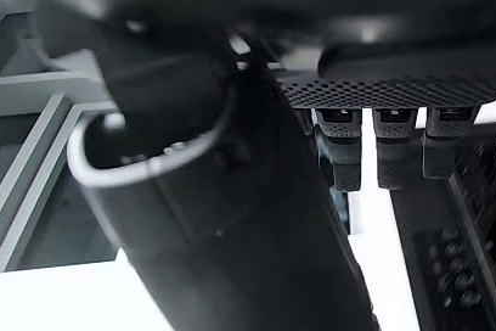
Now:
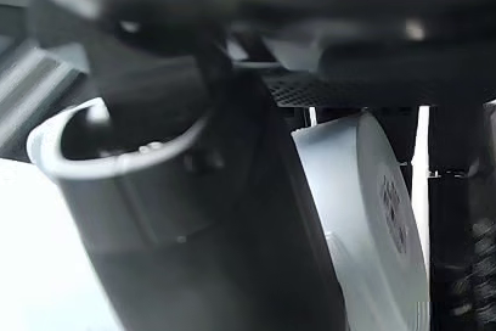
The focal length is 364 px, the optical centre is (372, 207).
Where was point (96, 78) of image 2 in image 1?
on the gripper
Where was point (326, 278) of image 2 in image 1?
on the gripper
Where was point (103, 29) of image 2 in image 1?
on the gripper
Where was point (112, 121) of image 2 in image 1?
on the gripper
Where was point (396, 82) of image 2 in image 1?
on the gripper
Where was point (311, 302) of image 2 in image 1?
on the gripper
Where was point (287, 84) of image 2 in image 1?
on the gripper
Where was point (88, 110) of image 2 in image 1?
on the gripper
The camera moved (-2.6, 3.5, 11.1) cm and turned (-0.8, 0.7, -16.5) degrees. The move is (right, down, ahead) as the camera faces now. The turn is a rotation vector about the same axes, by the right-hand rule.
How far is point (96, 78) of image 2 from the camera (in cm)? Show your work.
Same point in image 1: it moves with the camera, so can't triangulate
Depth ≈ 4.8 cm
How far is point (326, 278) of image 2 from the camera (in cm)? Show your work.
Same point in image 1: it moves with the camera, so can't triangulate
Depth ≈ 6.6 cm
